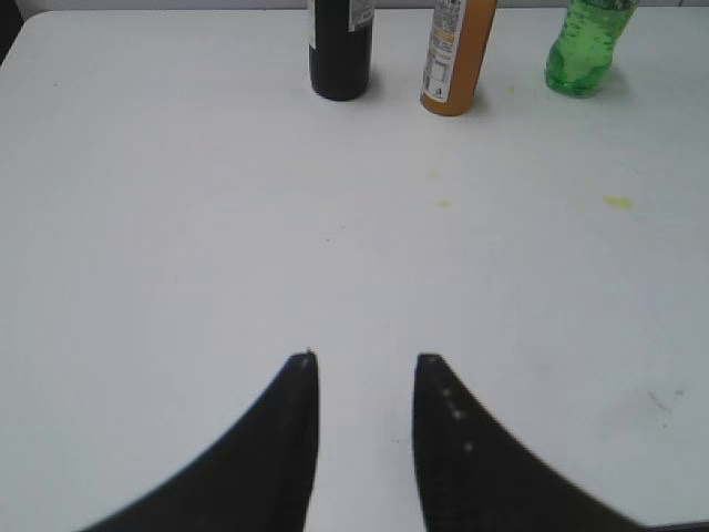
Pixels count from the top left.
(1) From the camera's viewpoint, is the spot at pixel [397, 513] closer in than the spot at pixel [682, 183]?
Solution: Yes.
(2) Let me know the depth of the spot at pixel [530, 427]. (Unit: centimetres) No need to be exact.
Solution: ~33 centimeters.
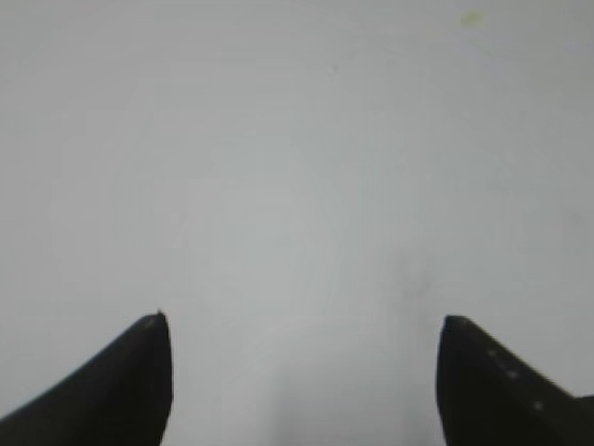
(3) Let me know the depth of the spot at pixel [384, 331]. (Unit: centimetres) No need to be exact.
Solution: ~30 centimeters.
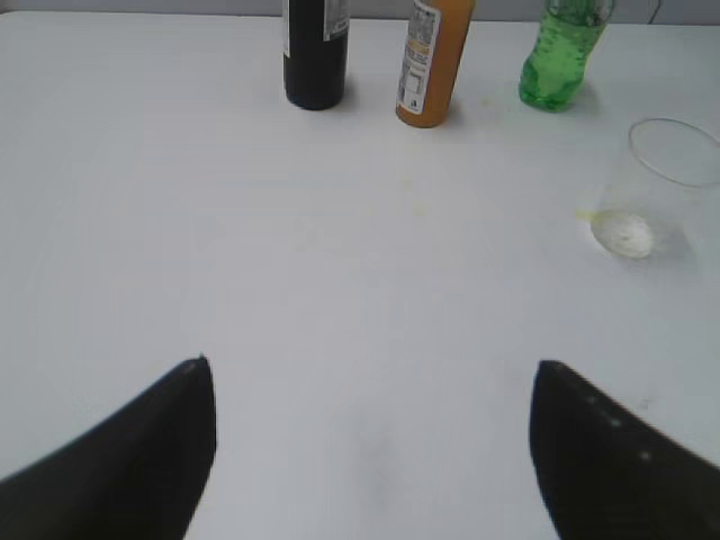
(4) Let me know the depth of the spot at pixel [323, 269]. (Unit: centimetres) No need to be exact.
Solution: ~41 centimeters.
